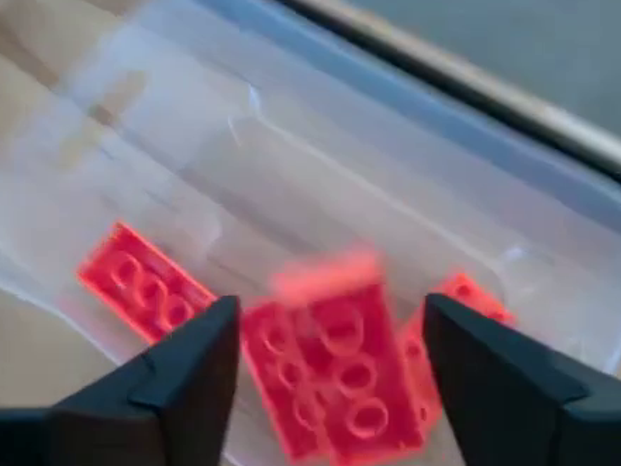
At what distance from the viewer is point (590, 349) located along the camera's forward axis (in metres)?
0.21

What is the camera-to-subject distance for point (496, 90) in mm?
235

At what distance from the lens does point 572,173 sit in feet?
0.75

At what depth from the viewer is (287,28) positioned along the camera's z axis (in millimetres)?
271

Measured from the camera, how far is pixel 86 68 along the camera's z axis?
27.1cm

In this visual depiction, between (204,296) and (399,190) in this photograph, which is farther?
(399,190)

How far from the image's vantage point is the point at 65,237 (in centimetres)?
23.7

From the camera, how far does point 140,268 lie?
0.20m

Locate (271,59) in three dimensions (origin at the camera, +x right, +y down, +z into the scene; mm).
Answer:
(-23, -101, 265)

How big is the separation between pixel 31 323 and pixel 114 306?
0.06m

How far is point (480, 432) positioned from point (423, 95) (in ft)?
0.67

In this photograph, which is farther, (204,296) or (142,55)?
(142,55)

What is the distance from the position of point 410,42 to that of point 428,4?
0.04m

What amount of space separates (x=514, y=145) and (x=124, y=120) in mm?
213

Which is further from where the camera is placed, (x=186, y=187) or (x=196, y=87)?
(x=196, y=87)

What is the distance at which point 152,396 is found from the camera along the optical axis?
0.06 metres

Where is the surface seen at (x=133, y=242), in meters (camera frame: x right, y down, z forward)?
(-0.081, 0.004, 0.204)

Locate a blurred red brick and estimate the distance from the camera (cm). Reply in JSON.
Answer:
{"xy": [330, 349], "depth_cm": 14.9}
